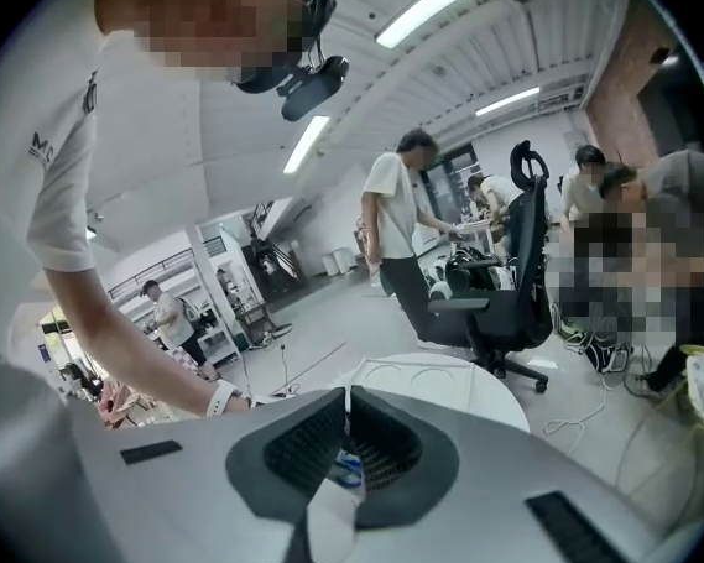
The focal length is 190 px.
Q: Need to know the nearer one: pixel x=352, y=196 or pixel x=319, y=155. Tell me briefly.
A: It looks like pixel x=319, y=155 is nearer.
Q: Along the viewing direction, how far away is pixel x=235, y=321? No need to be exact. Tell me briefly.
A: Maybe 10 feet.
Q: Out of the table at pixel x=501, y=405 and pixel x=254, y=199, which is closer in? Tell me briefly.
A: The table at pixel x=501, y=405, I think.
